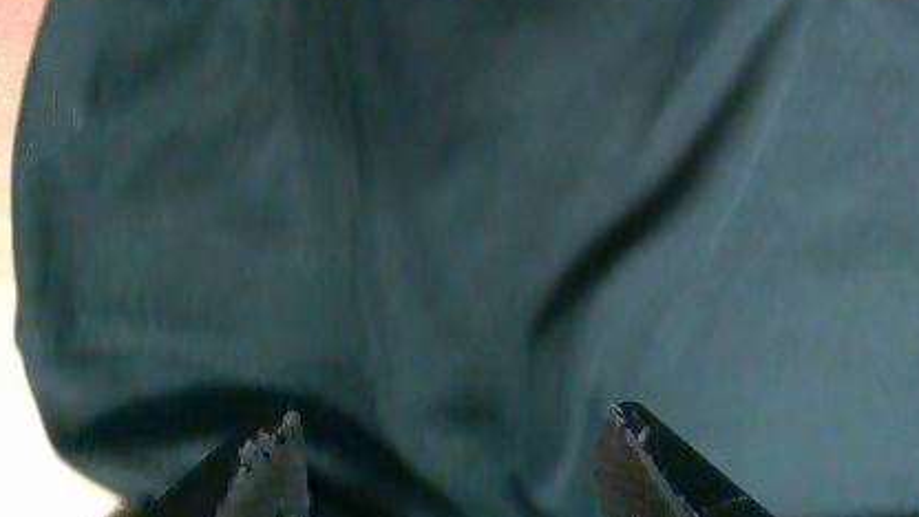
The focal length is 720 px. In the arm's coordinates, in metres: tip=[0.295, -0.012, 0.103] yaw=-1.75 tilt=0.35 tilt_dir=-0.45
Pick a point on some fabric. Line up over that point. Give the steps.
Fabric: pixel (701, 157)
Where the gripper would land: (411, 258)
Gap right in the picture ≈ 0.086 m
Gap up in the picture ≈ 0.031 m
Picture right, in the arm's axes = (cos(yaw), sin(yaw)) = (cos(-1.75), sin(-1.75)) = (-0.178, -0.984)
Picture up, in the arm's axes = (-sin(yaw), cos(yaw)) = (0.984, -0.178)
Move = gap right × picture right + gap up × picture up = 0.086 × (-0.178, -0.984) + 0.031 × (0.984, -0.178) = (0.015, -0.090) m
New position = tip + move = (0.295, -0.012) + (0.015, -0.090) = (0.310, -0.102) m
Length of the move = √(0.015² + (-0.090)²) = 0.091 m
Lined up to begin with (within 0.02 m)? 0.091 ≥ 0.02, so no
